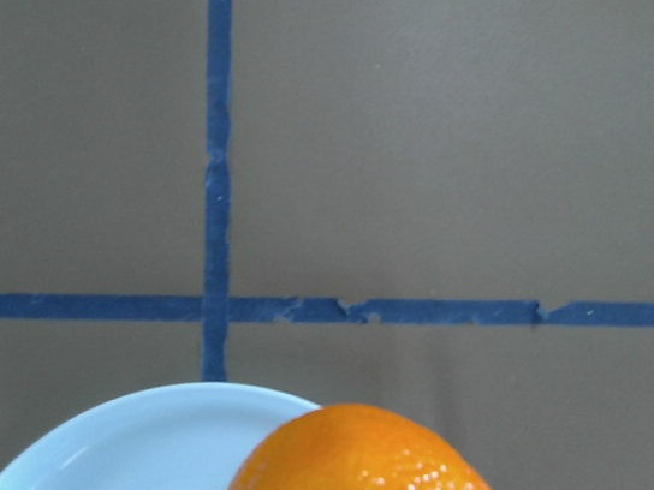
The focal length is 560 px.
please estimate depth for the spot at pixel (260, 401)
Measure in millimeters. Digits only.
196
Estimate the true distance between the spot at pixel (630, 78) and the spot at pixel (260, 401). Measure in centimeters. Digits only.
20.2
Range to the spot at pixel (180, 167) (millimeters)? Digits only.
221
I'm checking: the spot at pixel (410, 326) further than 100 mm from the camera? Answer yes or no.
Yes.
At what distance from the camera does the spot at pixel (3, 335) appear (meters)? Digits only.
0.209
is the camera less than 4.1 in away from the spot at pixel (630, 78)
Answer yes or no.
No.
